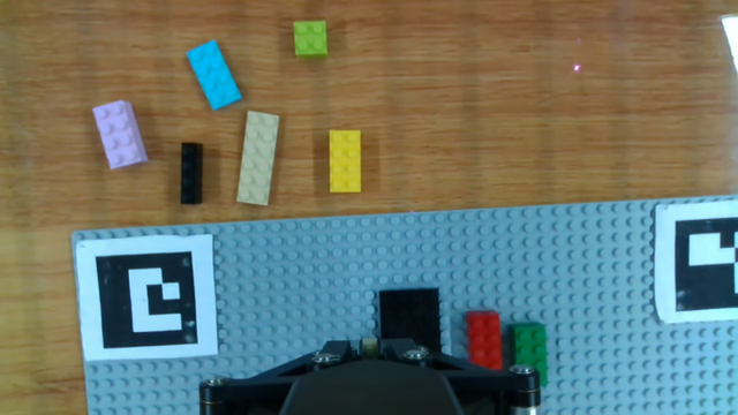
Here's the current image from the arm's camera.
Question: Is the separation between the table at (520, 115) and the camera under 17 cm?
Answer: no

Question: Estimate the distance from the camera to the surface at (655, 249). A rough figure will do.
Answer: 28 cm

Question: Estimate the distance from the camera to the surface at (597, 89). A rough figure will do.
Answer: 28 cm

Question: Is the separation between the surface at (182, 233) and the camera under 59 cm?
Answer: yes

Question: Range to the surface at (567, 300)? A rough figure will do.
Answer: 28 cm

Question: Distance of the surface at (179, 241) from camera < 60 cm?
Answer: yes

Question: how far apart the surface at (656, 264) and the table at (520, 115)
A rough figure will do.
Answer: 11 cm

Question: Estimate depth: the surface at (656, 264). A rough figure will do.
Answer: 28 cm

